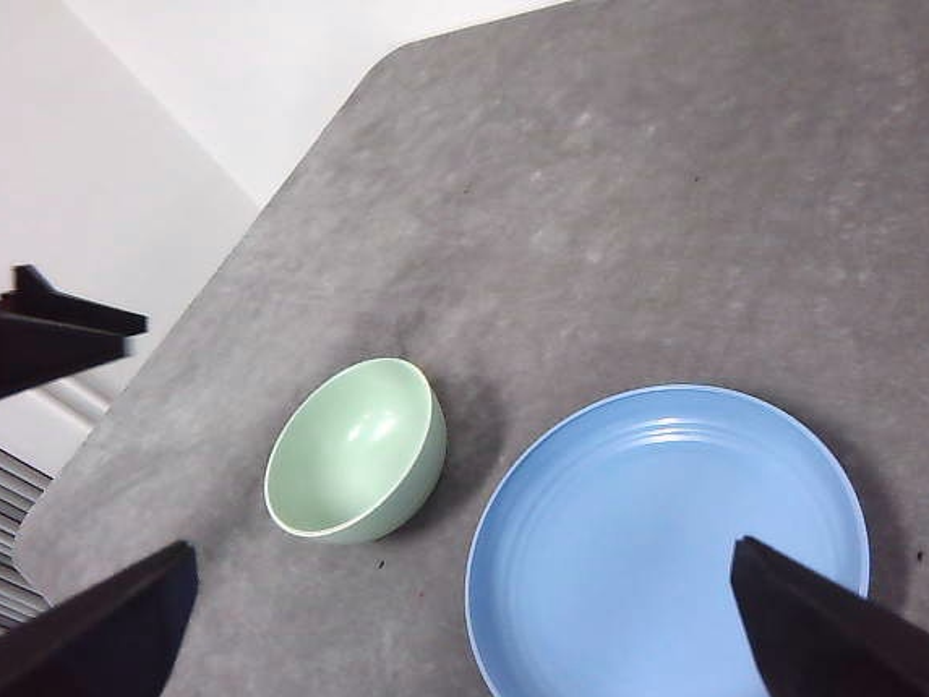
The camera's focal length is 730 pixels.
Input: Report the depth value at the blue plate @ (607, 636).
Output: 36.6 cm
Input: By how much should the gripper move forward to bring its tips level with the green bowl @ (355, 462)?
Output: 37.6 cm
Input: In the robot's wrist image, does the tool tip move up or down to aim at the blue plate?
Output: down
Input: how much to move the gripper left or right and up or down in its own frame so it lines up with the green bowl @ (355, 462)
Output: 7.9 cm left / 17.4 cm down
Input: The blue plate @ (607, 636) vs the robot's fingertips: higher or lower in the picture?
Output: lower
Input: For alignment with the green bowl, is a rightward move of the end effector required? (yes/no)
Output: no
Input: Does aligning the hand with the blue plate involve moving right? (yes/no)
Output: yes
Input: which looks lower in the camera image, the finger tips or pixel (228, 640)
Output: pixel (228, 640)
